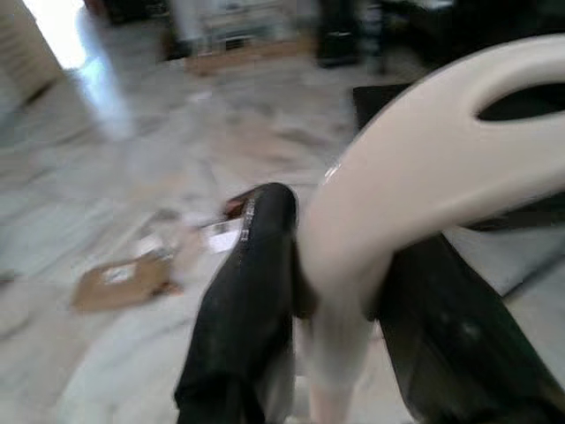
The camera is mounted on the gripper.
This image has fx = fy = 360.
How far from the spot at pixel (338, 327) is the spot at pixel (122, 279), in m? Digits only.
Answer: 1.105
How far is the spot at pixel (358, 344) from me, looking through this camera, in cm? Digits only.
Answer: 10.7
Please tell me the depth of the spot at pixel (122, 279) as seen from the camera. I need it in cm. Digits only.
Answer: 105.4
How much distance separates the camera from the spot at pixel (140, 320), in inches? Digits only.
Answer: 39.0
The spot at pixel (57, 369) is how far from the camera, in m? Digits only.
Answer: 0.920
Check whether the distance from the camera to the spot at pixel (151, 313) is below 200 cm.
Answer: Yes.
